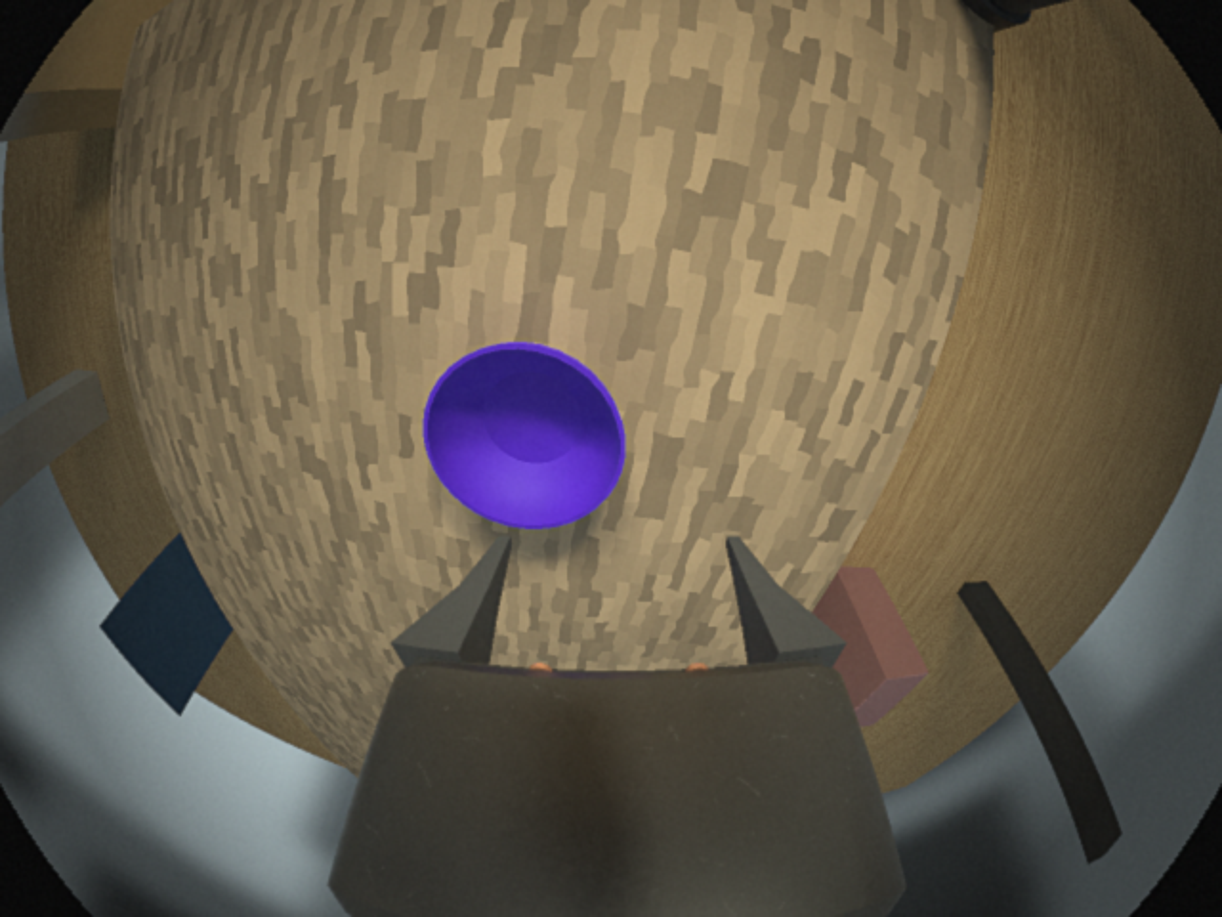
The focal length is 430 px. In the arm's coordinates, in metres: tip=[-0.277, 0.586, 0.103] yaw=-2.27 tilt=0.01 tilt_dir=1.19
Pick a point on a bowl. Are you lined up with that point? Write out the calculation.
Bowl: at (524, 436)
Going straight down, the gripper lands at: (620, 427)
Gap right in the picture: about -0.062 m
Gap up in the picture: about -0.023 m
Picture right, in the arm's axes = (cos(yaw), sin(yaw)) = (cos(-2.27), sin(-2.27)) = (-0.644, -0.765)
Picture up, in the arm's axes = (-sin(yaw), cos(yaw)) = (0.765, -0.644)
Move = gap right * picture right + gap up * picture up = -0.062 * (-0.644, -0.765) + (-0.023) * (0.765, -0.644) = (0.022, 0.062) m
New position = tip + move = (-0.277, 0.586) + (0.022, 0.062) = (-0.255, 0.648) m
Distance to move = sqrt(0.022^2 + 0.062^2) = 0.066 m
Lined up (within 0.02 m)? 0.066 >= 0.02, so no
